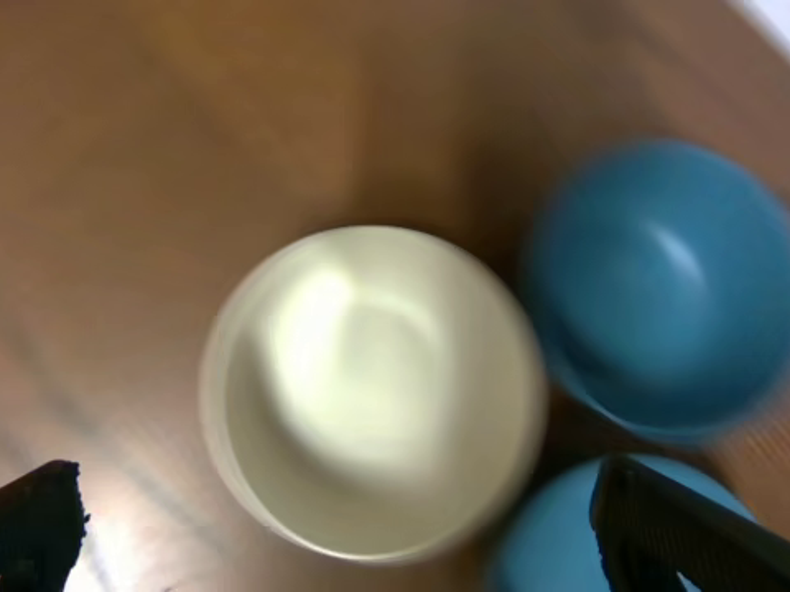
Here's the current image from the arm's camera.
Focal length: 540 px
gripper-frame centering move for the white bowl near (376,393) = Right 3 cm, down 13 cm.
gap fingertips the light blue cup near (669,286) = 36 cm.
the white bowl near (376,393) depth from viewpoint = 33 cm.
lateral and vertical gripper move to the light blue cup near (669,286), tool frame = Right 24 cm, down 8 cm.
